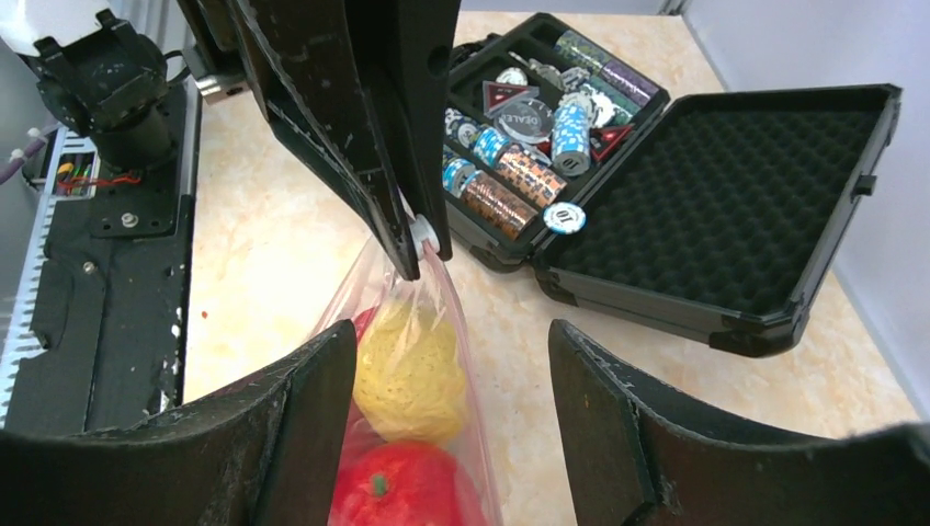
**Sideways distance, fingertips to the bag at 415,479, in inches?**
0.8 inches left

